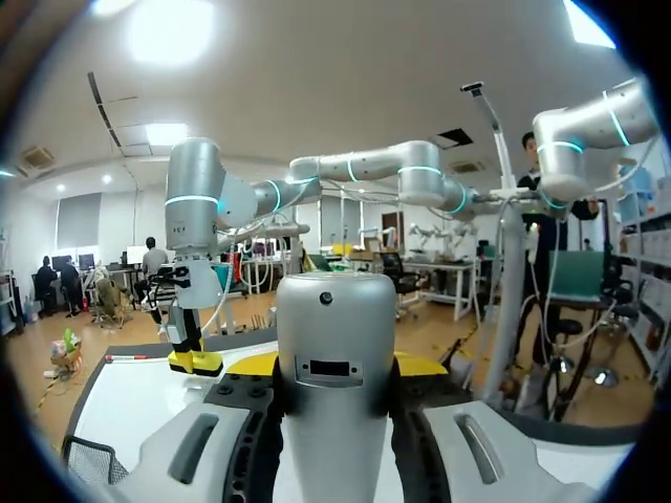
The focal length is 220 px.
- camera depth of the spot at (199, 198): 11 in.
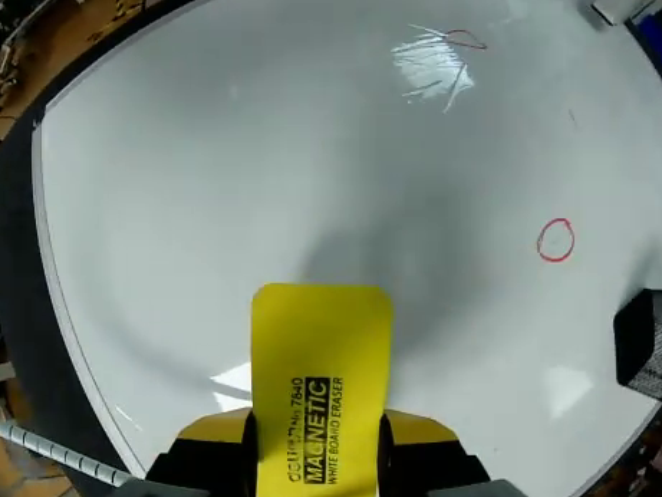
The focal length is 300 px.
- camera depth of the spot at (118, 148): 7 in.
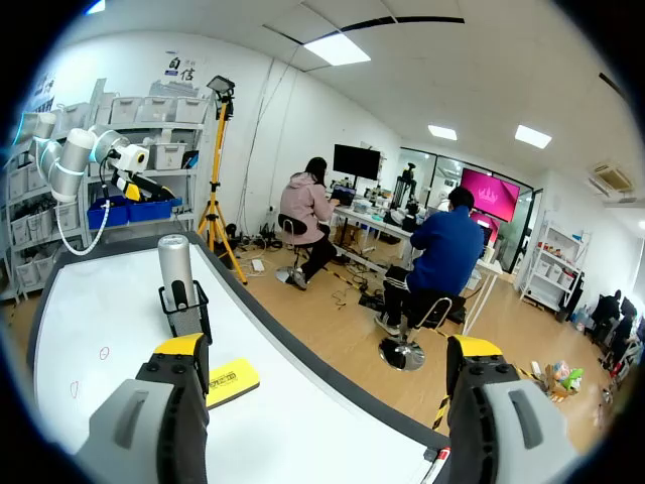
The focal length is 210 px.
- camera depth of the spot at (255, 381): 10 in.
